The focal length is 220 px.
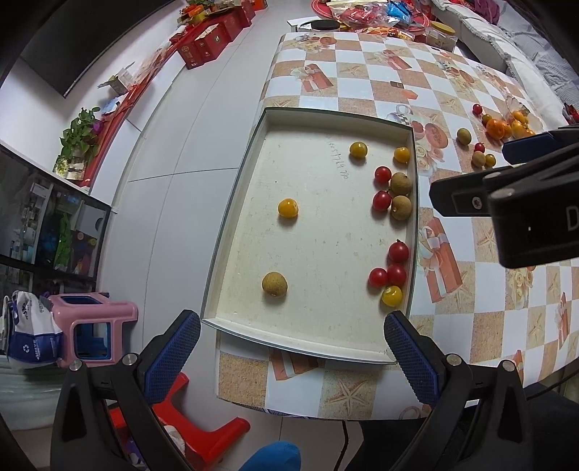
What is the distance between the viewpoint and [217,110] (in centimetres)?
110.4

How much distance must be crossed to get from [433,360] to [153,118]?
1842 mm

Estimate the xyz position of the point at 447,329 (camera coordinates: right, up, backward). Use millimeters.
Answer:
(186, -98, -207)

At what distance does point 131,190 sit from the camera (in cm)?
108.6

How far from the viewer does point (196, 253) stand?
36.02 inches

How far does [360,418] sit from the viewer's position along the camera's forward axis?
0.647 feet

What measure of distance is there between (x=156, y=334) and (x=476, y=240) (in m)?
1.18

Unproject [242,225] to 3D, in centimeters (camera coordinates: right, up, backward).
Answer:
(-6.0, 2.7, -26.8)

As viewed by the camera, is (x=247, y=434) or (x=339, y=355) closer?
(x=339, y=355)

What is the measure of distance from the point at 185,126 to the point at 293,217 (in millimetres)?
1299

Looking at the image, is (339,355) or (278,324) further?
(278,324)

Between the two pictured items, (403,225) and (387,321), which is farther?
(403,225)

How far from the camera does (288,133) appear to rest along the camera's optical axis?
291mm

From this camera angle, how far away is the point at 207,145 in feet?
3.43

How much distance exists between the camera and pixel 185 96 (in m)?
1.22

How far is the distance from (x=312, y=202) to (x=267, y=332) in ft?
0.52

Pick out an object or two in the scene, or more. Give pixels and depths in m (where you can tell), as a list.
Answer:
- red stool (207,443)
- white shallow tray (310,344): 0.227 m

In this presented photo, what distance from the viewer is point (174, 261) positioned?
0.93m
